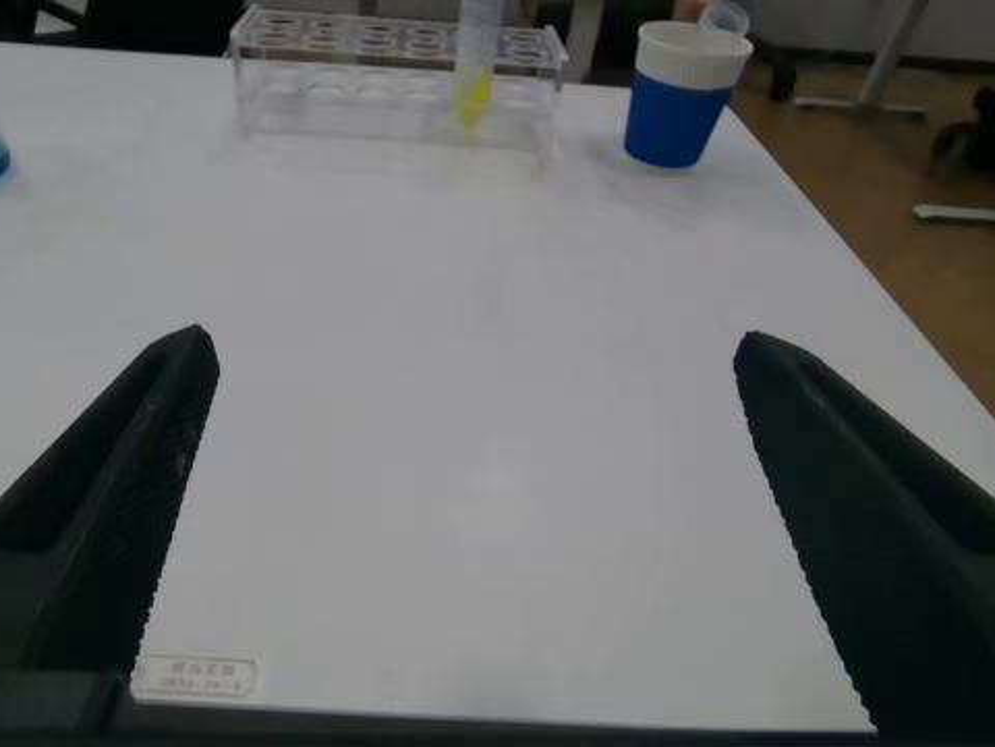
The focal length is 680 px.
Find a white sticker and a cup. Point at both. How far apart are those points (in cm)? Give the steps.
White sticker: at (166, 675), depth ≈ 21.8 cm
Cup: at (691, 59), depth ≈ 45.4 cm
Gap across the image ≈ 41.1 cm
Depth gap = 45.4 − 21.8 = 23.6 cm
Straight-line distance = √(gap across the image² + depth gap²) = √(41.1² + 23.6²) = 47.4 cm
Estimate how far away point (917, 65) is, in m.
3.21
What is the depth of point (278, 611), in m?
0.24
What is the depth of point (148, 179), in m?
0.45
